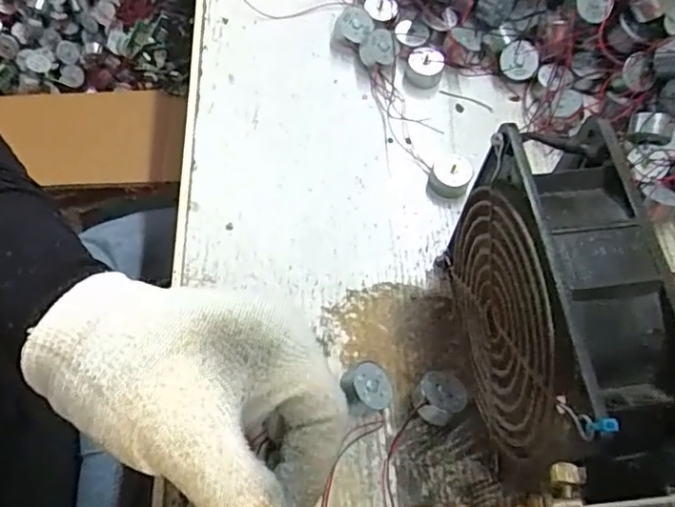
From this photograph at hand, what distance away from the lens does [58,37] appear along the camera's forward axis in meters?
0.601

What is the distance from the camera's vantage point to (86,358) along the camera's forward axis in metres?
0.187

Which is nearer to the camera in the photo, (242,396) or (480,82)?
(242,396)

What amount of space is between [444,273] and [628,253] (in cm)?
13.0

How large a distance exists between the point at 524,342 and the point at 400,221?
0.132 meters

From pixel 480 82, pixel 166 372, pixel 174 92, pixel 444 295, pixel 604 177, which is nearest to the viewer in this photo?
pixel 166 372

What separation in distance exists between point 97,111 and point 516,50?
417mm

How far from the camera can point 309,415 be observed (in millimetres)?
208

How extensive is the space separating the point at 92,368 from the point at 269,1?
0.302m

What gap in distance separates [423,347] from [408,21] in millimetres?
219

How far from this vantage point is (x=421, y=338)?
299 millimetres

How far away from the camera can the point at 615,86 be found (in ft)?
1.142

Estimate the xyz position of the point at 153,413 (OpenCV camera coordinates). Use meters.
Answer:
(-0.059, 0.052, 0.180)

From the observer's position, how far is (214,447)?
7.10 inches

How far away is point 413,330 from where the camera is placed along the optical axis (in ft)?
0.988

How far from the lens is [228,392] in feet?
0.630

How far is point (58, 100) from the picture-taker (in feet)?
1.869

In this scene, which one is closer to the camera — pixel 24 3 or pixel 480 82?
pixel 480 82

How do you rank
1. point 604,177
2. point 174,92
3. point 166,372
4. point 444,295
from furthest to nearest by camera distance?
1. point 174,92
2. point 444,295
3. point 604,177
4. point 166,372

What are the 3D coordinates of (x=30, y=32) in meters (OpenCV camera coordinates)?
(-0.319, -0.229, 0.579)

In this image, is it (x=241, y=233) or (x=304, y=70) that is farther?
(x=304, y=70)

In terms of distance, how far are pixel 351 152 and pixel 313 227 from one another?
0.056 meters

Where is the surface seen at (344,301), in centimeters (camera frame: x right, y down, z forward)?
(0.4, 2.6, 30.5)
